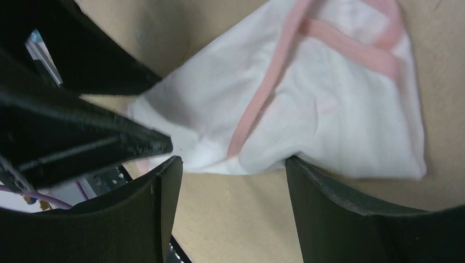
1. Does the pink waistband at (372, 56) appear somewhere other than left of the photo's centre?
Yes.
2. If a curtain were drawn across the photo starting from the left edge, would the pink waistband at (372, 56) be hidden before the centre is?
No.
